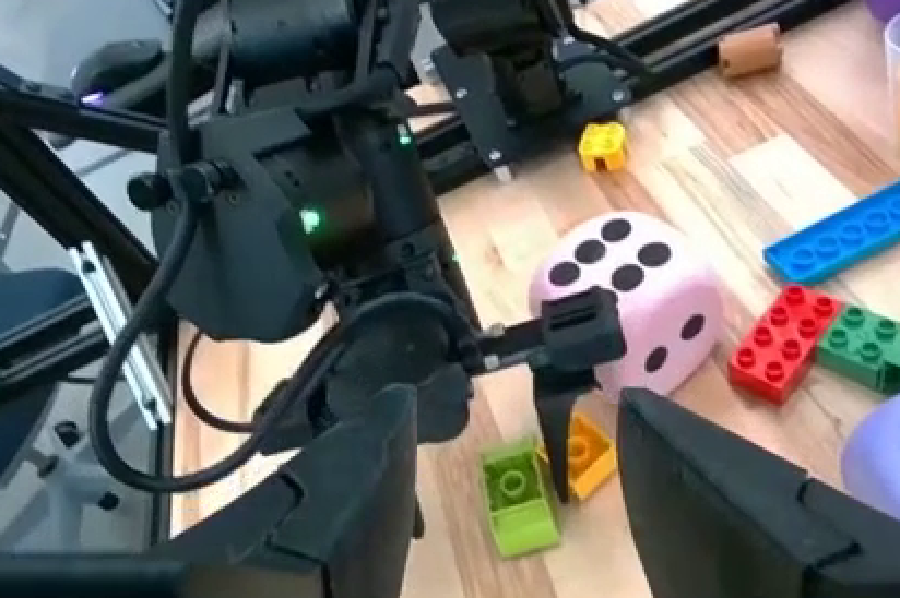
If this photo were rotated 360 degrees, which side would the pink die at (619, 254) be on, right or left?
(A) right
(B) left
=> (A) right
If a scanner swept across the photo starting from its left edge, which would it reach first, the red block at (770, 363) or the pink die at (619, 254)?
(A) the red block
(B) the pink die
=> (B) the pink die
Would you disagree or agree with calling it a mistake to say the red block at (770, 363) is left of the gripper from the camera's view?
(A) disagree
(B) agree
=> (B) agree
